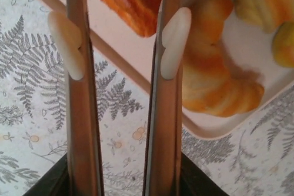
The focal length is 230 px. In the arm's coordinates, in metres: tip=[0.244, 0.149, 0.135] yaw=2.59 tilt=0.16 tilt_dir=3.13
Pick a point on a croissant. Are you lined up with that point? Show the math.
Croissant: at (211, 83)
Where the gripper would land: (102, 68)
Gap right in the image ≈ 0.084 m
Gap up in the image ≈ -0.003 m
Image right, in the arm's axes = (cos(yaw), sin(yaw)) = (cos(2.59), sin(2.59)) = (-0.852, 0.524)
Image up, in the arm's axes = (-sin(yaw), cos(yaw)) = (-0.524, -0.852)
Move = gap right × image right + gap up × image up = 0.084 × (-0.852, 0.524) + (-0.003) × (-0.524, -0.852) = (-0.070, 0.047) m
Target = tip + move = (0.244, 0.149) + (-0.070, 0.047) = (0.174, 0.196) m
Distance to move = √((-0.070)² + 0.047²) = 0.084 m
Lined up (within 0.02 m)? 0.084 ≥ 0.02, so no
